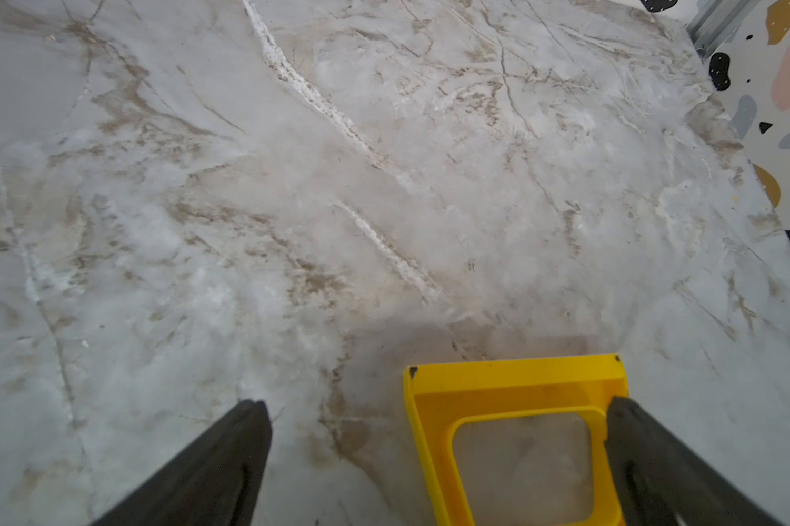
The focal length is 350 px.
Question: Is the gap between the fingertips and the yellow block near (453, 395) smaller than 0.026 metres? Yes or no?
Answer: no

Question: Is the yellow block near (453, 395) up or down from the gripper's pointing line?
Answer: down

